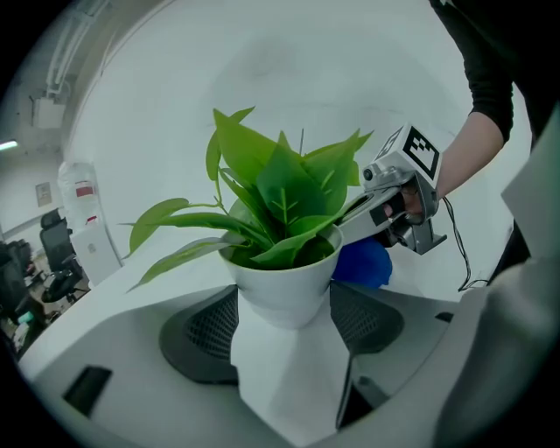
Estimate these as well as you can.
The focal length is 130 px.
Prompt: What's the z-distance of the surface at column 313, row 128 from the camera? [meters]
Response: Maybe 0.286 meters.

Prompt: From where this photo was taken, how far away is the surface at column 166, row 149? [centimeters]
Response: About 31.8 centimeters.

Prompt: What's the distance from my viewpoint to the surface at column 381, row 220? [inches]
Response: It's 4.7 inches away.

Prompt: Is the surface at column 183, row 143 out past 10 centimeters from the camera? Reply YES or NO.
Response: YES

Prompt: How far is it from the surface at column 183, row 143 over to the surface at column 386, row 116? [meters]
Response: Close to 0.602 meters.

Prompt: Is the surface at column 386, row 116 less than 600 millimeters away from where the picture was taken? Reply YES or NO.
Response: YES

